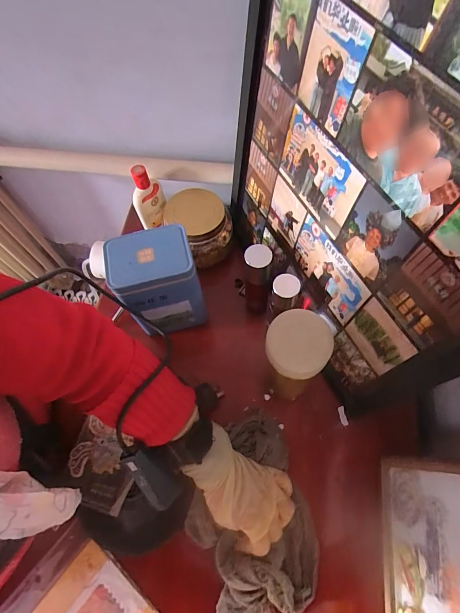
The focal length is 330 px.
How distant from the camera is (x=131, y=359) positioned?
1.051 ft

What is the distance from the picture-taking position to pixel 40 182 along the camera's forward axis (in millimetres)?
749

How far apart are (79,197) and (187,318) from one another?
46.6cm

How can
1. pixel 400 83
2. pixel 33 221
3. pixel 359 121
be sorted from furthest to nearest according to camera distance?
pixel 33 221
pixel 359 121
pixel 400 83

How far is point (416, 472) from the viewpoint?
0.38 metres

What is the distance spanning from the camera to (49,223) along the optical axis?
86.2 centimetres

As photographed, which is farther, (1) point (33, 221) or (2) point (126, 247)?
(1) point (33, 221)

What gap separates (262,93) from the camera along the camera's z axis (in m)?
0.37

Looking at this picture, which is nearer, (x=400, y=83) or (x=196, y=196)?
(x=400, y=83)

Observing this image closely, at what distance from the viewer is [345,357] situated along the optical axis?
0.43 meters

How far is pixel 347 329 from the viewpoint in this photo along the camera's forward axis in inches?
15.63

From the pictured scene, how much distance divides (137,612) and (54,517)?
0.25 meters

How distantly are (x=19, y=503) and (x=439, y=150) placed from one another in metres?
0.36

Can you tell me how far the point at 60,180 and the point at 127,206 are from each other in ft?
0.50

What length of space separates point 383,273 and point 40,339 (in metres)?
0.30

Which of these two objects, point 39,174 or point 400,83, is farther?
point 39,174

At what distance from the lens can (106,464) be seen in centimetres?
43.7

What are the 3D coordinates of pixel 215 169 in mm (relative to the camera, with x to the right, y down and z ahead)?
(-23, -225, 542)

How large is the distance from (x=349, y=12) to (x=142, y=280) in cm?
30.3

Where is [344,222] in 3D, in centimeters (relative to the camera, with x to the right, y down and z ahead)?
(11.4, -8.3, 33.0)

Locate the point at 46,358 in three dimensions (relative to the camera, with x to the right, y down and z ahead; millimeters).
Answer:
(-143, 40, 257)

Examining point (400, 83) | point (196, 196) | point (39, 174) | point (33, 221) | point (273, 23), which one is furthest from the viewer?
point (33, 221)

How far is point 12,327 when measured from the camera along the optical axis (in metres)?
0.23
